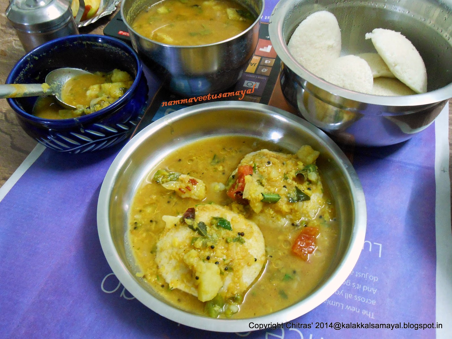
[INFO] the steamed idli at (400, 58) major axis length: 6.5 cm
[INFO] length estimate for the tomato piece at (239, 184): 2.9 cm
